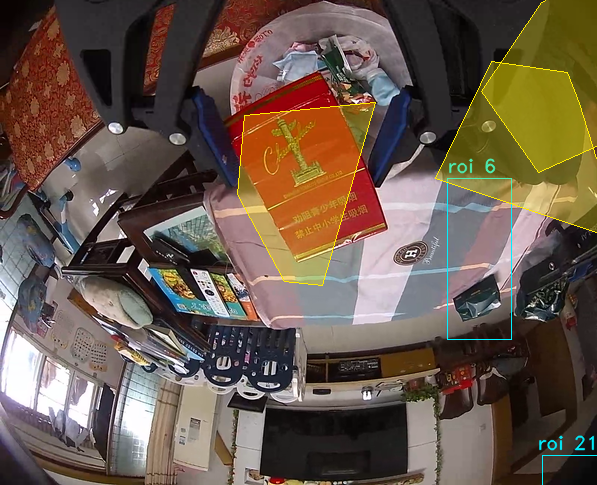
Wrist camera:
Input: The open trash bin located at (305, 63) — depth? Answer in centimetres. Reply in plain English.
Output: Estimated at 26.8 cm.
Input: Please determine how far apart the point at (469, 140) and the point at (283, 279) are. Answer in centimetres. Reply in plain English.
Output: Roughly 50.7 cm in a straight line.
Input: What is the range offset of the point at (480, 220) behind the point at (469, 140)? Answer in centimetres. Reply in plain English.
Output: That's about 7.8 cm.
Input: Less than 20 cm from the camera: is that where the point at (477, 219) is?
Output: No
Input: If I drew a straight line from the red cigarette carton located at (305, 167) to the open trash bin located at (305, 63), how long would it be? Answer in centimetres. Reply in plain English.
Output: Best guess: 28.6 cm.
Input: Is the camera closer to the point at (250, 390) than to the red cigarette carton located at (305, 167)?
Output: No
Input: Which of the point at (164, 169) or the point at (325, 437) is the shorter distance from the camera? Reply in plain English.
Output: That's the point at (164, 169).
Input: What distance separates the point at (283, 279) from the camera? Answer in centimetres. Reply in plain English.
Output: It's roughly 54.8 cm from the lens.
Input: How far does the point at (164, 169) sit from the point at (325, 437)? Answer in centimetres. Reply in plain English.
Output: Roughly 285.7 cm.
